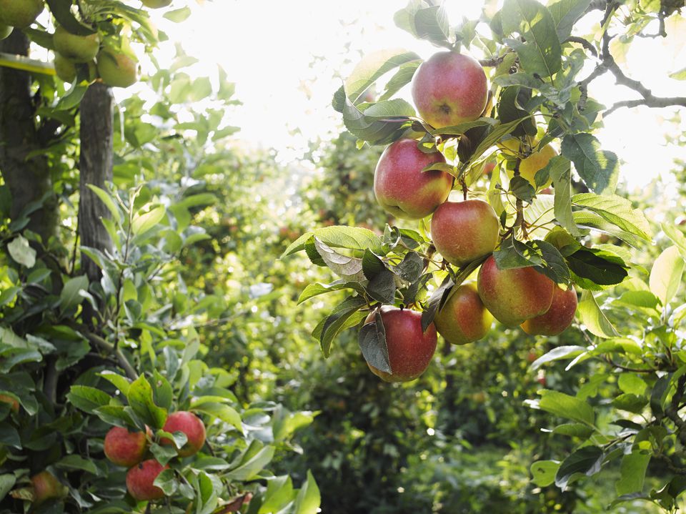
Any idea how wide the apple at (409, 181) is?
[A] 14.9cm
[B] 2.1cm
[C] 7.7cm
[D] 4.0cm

C

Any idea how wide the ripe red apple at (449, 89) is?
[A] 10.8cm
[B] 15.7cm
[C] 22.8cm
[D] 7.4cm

D

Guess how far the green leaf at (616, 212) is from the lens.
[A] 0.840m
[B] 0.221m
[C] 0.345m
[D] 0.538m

A

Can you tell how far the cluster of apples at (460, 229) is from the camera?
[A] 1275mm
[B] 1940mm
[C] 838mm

C

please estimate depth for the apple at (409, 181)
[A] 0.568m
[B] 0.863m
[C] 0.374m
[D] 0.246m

B

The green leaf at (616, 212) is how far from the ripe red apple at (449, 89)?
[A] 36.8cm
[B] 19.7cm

B

